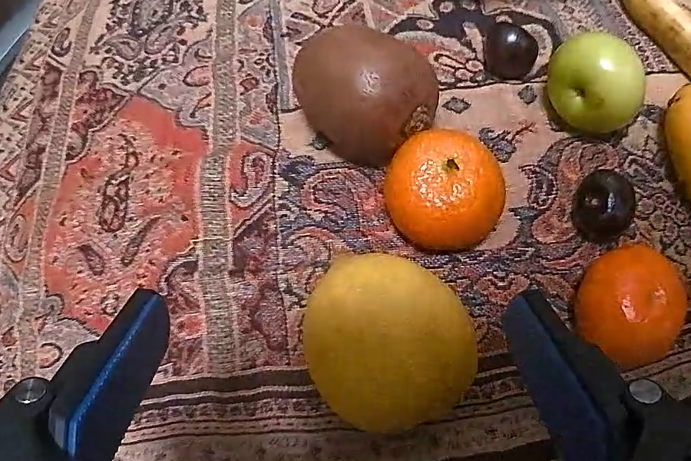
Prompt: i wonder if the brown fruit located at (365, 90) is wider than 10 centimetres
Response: no

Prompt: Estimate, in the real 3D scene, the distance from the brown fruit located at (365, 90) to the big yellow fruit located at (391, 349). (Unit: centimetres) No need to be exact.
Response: 10

